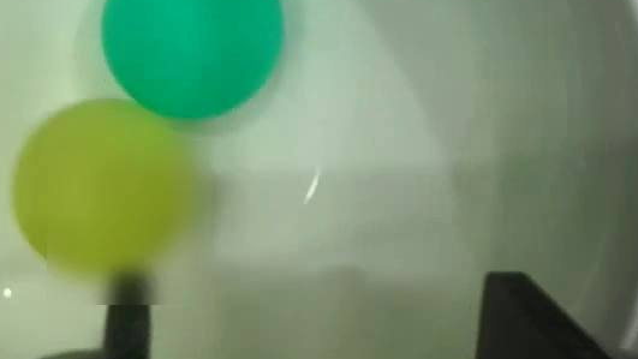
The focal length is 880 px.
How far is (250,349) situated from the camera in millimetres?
233

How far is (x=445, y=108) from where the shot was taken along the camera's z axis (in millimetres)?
214

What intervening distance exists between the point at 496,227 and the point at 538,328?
0.058 m

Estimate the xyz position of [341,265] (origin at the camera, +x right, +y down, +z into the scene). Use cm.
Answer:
(0.5, 2.3, 23.5)

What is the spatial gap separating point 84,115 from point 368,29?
72 mm

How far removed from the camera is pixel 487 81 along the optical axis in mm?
199

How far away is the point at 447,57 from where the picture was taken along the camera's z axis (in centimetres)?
20.5

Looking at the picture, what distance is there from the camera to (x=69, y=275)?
0.734 feet

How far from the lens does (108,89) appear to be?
219 millimetres

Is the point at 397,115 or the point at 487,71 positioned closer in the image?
the point at 487,71

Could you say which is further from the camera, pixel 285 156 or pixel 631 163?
pixel 285 156

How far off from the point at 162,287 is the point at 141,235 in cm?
1.9

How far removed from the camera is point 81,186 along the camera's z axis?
21.7 centimetres

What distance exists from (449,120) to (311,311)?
0.201 ft

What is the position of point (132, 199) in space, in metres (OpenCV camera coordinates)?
(-0.047, 0.005, 0.220)

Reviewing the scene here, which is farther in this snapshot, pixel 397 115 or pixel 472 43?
pixel 397 115

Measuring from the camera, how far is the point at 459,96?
0.683 ft
